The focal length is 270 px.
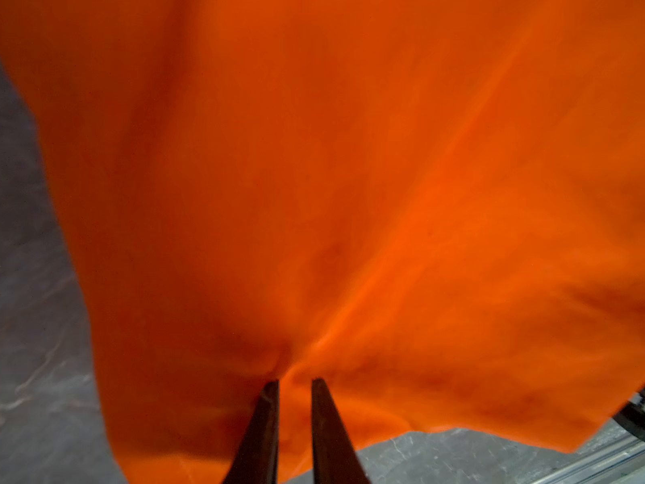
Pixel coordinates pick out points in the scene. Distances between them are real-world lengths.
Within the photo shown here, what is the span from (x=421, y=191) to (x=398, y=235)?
0.047 feet

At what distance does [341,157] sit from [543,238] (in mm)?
81

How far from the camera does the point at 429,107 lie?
3.05 inches

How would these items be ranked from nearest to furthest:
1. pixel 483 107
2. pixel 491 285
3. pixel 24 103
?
pixel 24 103, pixel 483 107, pixel 491 285

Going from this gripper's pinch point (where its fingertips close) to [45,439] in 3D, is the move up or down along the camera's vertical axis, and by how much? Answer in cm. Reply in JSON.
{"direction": "down", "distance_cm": 2.1}

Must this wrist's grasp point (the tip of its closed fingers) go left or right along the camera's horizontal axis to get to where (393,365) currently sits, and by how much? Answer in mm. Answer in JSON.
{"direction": "right", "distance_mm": 38}

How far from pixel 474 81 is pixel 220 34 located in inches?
2.64

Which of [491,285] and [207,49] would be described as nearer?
[207,49]

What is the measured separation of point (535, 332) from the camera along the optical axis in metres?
0.120

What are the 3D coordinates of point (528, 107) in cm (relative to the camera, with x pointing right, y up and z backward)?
(6.1, 3.8, -8.7)

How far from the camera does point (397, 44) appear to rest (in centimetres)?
7.0

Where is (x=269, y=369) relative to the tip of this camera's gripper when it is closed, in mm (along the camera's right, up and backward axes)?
(-9, 7, -4)

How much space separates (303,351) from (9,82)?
108 millimetres

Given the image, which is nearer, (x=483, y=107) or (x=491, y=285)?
(x=483, y=107)

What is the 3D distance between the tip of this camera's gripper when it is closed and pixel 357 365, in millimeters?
30

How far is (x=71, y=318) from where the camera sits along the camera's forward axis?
0.081 meters

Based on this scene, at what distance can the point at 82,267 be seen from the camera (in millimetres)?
73

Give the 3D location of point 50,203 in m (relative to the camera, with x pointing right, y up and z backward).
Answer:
(-0.075, 0.010, -0.068)

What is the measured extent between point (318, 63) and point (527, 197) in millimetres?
81

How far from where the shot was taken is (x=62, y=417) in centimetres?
9.3

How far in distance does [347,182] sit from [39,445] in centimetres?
14.7

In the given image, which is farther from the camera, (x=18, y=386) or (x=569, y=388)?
(x=569, y=388)

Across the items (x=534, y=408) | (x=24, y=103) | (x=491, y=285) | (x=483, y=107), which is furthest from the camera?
(x=534, y=408)

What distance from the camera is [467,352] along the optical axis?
117 millimetres

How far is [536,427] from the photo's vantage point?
134 millimetres

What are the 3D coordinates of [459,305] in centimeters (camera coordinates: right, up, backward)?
(5.1, -2.2, -10.8)

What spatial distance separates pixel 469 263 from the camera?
10.3 cm
